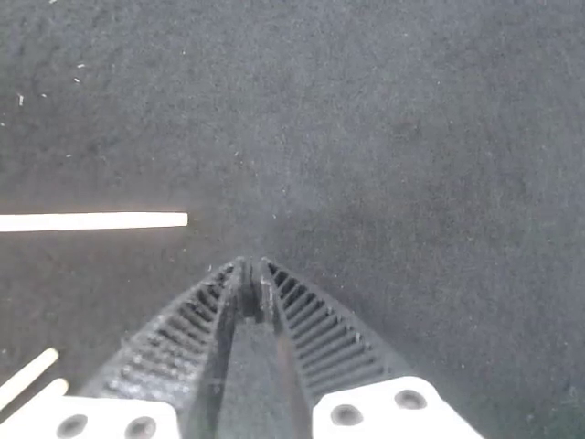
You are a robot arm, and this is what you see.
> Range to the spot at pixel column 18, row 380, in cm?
14.4
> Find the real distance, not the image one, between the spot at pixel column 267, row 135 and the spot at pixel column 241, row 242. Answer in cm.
4.1
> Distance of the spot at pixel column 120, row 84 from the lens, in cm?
15.8
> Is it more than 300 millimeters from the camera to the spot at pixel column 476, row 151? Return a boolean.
false
